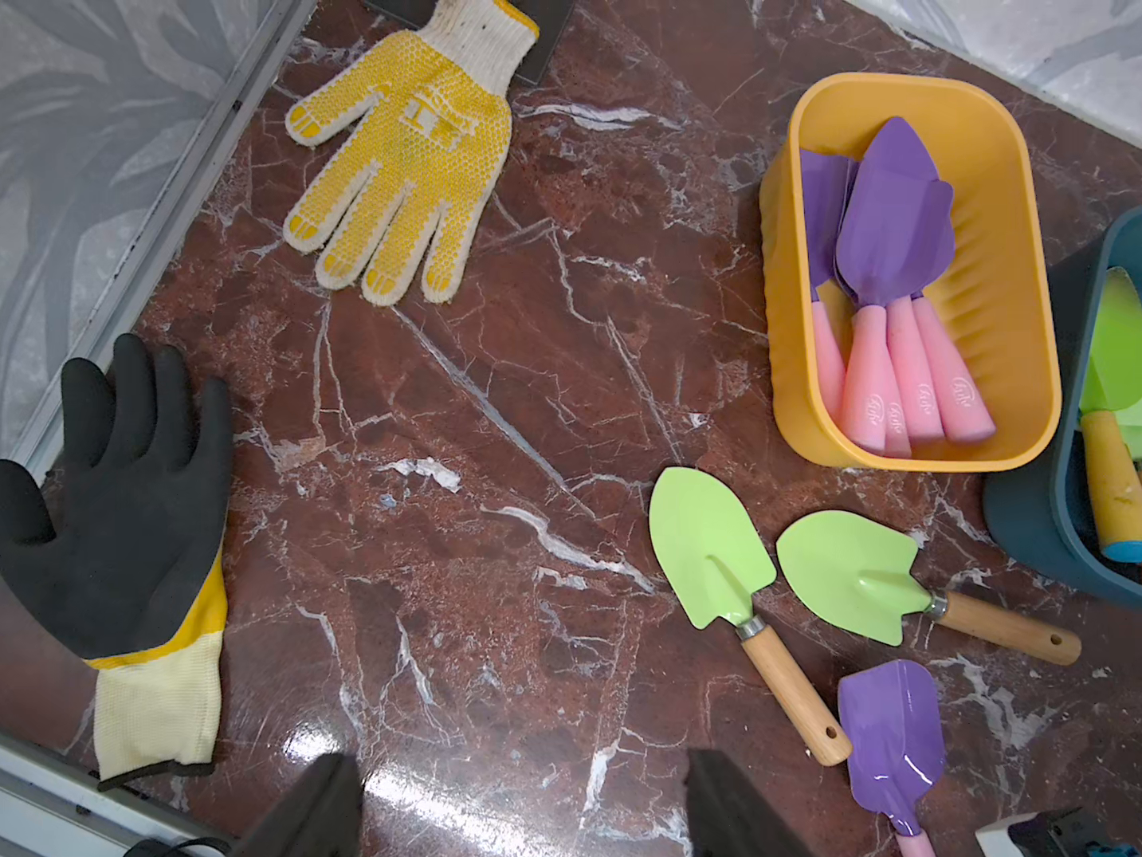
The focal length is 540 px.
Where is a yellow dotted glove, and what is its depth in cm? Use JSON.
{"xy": [414, 171], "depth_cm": 37.9}
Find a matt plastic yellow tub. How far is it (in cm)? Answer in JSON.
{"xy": [987, 293], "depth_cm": 36.9}
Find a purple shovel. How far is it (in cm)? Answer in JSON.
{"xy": [886, 699], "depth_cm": 34.6}
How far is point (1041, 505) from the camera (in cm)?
33.1
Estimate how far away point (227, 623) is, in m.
0.335
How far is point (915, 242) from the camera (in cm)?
37.6
